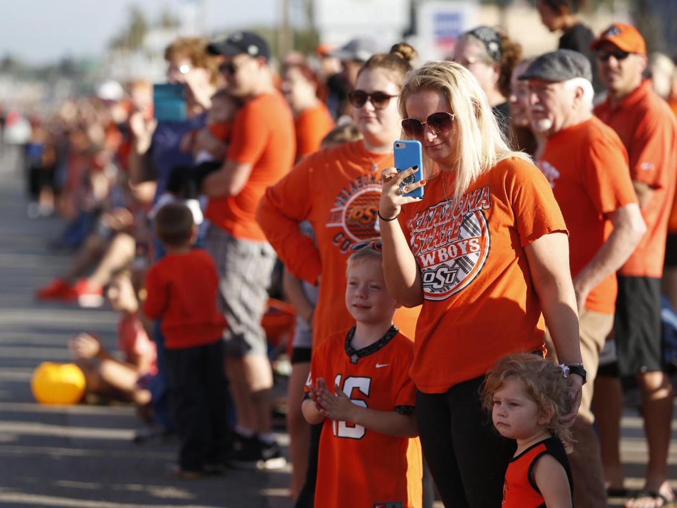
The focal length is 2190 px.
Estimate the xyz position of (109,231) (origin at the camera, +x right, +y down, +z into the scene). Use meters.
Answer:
(-2.84, -0.27, 27.22)

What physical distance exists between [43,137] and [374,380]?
46.1 meters

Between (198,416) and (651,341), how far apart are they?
9.39ft

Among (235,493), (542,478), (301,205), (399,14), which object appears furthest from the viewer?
(399,14)

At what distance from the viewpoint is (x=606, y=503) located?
8.73 m

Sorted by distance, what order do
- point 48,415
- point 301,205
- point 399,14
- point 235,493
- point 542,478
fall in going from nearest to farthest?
point 542,478
point 301,205
point 235,493
point 48,415
point 399,14

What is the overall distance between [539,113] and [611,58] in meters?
1.75

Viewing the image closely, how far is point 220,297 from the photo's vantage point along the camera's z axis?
1247 centimetres

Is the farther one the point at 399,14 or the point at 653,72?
the point at 399,14

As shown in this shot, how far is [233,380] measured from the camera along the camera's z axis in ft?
42.0

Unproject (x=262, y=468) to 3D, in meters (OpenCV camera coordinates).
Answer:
(-0.44, 1.24, 12.66)

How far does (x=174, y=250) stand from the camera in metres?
12.5

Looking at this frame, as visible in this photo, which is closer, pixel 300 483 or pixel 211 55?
pixel 300 483

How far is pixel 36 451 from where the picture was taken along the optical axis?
44.3 feet

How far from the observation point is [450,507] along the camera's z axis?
23.0ft

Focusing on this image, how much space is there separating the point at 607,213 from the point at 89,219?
89.2ft

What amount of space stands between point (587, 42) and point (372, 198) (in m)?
3.28

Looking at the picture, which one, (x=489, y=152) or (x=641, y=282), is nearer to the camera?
(x=489, y=152)

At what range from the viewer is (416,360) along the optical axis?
706 cm

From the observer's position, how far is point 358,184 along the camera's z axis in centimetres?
890

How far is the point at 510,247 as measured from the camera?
6715mm

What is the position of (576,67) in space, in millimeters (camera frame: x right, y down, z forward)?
(998, -781, 9179)

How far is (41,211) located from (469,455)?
43.8 m
